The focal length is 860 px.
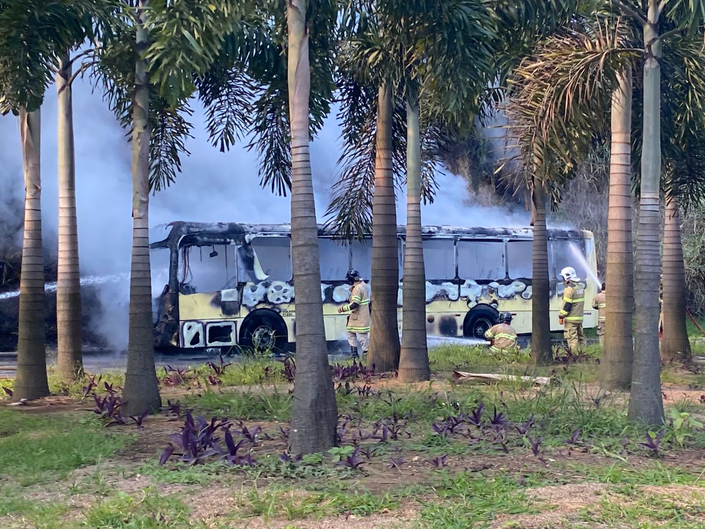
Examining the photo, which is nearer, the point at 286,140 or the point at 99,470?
the point at 99,470

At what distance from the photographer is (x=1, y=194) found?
21539 mm

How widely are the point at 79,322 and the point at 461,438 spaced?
19.8 ft

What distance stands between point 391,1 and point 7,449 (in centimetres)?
526

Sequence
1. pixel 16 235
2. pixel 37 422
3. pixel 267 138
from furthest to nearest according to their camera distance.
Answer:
pixel 16 235, pixel 267 138, pixel 37 422

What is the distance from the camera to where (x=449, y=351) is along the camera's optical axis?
53.1ft

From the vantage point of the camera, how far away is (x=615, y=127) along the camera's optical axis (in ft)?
31.5

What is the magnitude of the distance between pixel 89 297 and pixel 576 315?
10.8 m

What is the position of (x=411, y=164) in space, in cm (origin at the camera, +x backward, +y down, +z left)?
(-1148, -134, -80)

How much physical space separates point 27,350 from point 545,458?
6650mm

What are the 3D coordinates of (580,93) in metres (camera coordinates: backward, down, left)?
(-8.05, -1.61, -2.15)

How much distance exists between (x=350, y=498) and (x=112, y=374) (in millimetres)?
8469

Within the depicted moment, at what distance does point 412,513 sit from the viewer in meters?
5.23

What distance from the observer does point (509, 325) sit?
49.1 ft

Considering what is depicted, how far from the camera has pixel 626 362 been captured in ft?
33.9

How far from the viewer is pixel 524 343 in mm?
20757

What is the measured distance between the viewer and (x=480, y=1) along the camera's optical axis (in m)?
8.02

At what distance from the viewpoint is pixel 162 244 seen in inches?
663

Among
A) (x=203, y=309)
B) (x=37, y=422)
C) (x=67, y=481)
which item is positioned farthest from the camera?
(x=203, y=309)

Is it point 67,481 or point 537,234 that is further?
point 537,234

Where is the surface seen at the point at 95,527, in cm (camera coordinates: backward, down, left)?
(-501, 153, 149)

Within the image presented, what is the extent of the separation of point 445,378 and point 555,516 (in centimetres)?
693
